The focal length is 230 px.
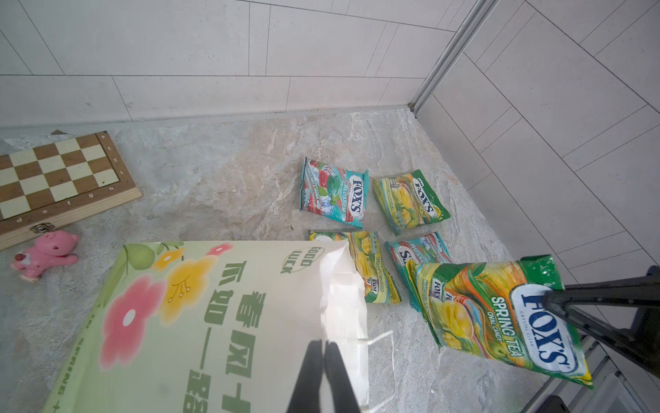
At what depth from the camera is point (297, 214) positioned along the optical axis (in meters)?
0.459

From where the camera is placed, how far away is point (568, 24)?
49.3cm

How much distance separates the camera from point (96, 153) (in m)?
0.366

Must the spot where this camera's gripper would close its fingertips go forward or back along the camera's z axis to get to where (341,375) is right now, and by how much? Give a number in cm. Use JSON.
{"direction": "back", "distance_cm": 2.0}

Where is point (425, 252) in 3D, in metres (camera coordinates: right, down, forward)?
(0.220, 0.066, 0.478)

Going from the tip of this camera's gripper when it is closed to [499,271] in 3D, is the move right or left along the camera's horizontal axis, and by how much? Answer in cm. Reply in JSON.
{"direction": "right", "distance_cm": 20.2}

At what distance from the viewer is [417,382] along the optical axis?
1.252ft

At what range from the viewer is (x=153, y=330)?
153 millimetres

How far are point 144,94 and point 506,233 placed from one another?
0.948 metres

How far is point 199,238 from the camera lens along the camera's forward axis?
38.3 centimetres

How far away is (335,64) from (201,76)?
30.2cm

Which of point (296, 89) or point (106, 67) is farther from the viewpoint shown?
point (296, 89)

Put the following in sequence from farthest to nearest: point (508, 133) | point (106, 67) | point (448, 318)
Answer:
point (508, 133) > point (106, 67) > point (448, 318)

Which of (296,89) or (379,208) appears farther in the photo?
(296,89)

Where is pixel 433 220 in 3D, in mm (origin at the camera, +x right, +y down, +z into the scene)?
(275, 4, 554)

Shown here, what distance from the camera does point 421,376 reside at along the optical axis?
389mm

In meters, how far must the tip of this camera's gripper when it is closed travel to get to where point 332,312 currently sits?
0.033

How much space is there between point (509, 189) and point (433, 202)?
0.258m

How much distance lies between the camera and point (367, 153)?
23.70 inches

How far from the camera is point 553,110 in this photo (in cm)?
53.6

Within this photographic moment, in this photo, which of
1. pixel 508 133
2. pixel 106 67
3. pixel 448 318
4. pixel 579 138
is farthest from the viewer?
pixel 508 133

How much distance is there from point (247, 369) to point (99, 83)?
0.540 metres

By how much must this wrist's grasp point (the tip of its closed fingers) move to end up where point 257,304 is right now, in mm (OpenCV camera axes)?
(-37, -3, 45)

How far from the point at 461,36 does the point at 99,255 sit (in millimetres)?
932

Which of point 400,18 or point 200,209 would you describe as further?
point 400,18

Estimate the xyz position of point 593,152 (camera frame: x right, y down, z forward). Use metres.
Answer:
(0.589, -0.134, 0.494)

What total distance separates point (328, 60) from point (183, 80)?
315 mm
